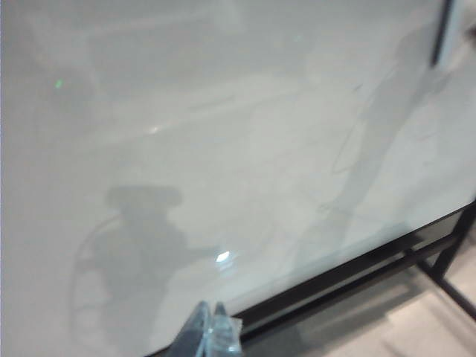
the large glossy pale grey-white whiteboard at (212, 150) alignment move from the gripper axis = left 4 cm / down 11 cm
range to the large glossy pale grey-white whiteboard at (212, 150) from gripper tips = 37 cm
